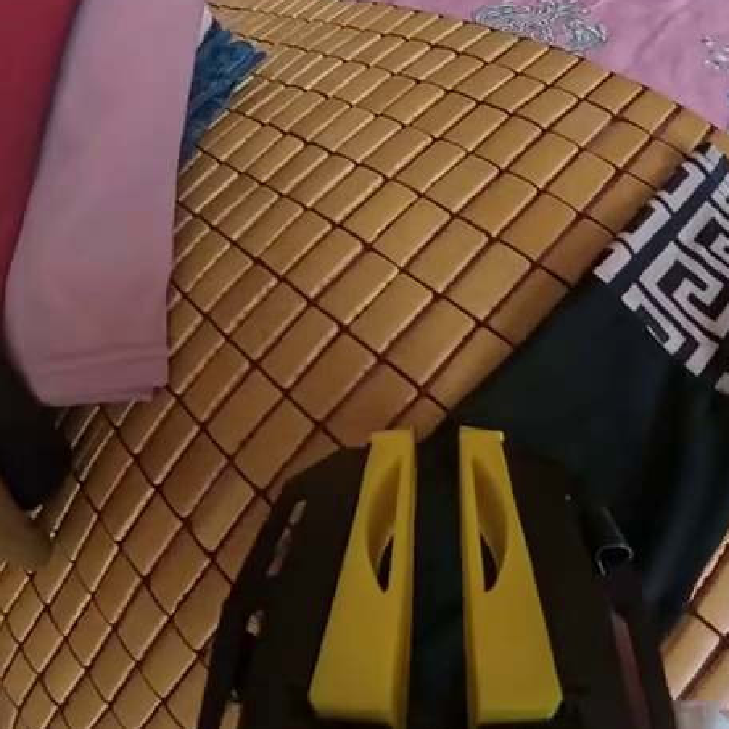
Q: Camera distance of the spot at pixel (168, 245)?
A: 27.9 centimetres from the camera.
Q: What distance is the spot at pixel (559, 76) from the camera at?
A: It's roughly 28.2 centimetres from the lens.
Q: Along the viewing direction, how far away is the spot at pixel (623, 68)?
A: That's 27.2 centimetres.
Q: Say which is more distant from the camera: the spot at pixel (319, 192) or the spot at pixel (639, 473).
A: I think the spot at pixel (319, 192).
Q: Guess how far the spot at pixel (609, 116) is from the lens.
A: It's 25.8 centimetres away.
